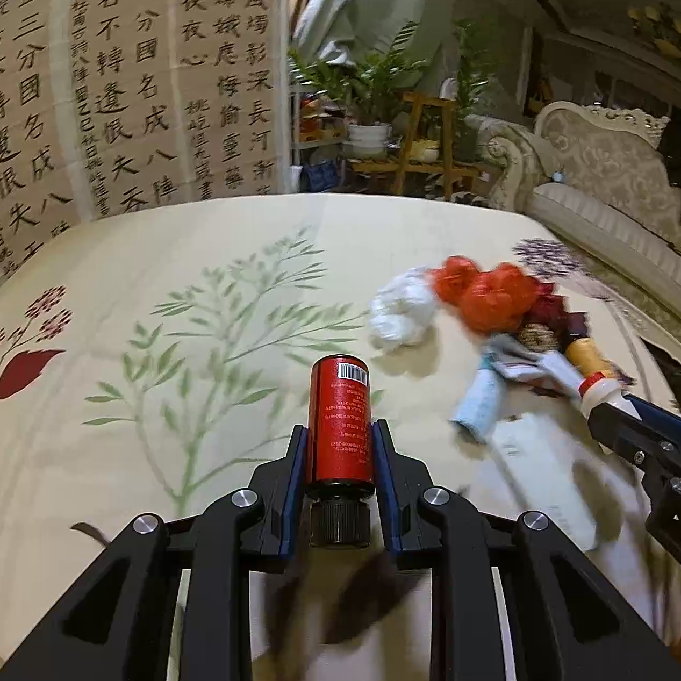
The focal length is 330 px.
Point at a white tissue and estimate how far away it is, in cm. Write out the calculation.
Pixel: (404, 304)
Opposite edges: (370, 319), (436, 300)
Apparent size = sqrt((436 - 370)**2 + (319 - 300)**2) = 69 px
Actual size ~ 4.3 cm
Distance from the camera = focal length * actual size / apparent size = 330 * 4.3 / 69 = 20.6 cm
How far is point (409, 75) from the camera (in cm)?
107.6
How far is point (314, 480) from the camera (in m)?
0.10
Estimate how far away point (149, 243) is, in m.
0.31
